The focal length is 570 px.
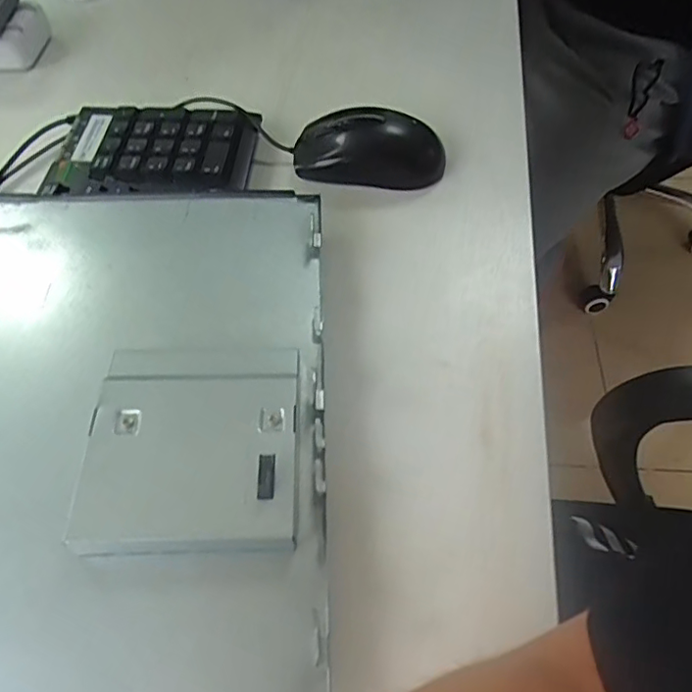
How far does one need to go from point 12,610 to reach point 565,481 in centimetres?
101.4

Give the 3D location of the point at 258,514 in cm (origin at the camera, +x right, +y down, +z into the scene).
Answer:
(-3.6, 6.9, 23.3)

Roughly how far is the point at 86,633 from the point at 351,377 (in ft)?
0.55

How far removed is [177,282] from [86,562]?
151mm

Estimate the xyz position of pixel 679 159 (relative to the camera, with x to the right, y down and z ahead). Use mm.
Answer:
(527, -295, 897)

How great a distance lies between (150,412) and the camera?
0.26 meters

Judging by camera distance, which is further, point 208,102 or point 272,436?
point 208,102

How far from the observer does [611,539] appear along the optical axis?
1.744ft

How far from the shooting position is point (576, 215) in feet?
3.29

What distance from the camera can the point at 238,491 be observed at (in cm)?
23.9

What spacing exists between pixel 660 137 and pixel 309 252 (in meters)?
0.77

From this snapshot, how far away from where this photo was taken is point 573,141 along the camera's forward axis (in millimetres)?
840

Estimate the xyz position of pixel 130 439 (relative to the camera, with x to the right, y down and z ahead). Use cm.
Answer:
(-9.6, 4.2, 25.3)

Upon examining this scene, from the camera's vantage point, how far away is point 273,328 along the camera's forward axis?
303mm

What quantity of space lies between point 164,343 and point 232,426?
67 millimetres

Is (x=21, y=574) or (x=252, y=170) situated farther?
(x=252, y=170)

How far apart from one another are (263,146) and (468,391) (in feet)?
0.78

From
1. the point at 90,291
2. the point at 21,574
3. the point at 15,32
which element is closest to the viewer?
the point at 21,574

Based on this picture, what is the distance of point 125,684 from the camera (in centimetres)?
21.4

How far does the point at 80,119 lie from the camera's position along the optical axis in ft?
1.38

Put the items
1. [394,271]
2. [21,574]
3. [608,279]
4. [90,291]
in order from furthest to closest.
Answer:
[608,279]
[394,271]
[90,291]
[21,574]

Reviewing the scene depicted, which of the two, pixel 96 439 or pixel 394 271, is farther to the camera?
pixel 394 271

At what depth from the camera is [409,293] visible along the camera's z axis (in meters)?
0.34
